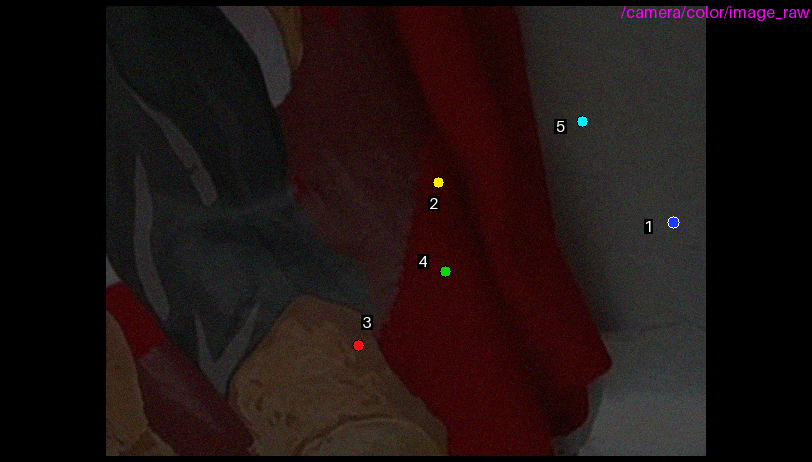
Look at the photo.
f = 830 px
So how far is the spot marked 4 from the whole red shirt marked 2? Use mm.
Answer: 19 millimeters.
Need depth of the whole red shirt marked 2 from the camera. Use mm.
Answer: 173 millimeters.
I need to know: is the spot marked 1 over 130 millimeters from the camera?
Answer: Yep.
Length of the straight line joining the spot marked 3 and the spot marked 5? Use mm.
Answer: 70 millimeters.
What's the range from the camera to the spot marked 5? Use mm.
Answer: 190 millimeters.
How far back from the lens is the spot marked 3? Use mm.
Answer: 188 millimeters.
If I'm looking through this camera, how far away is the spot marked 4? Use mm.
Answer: 177 millimeters.
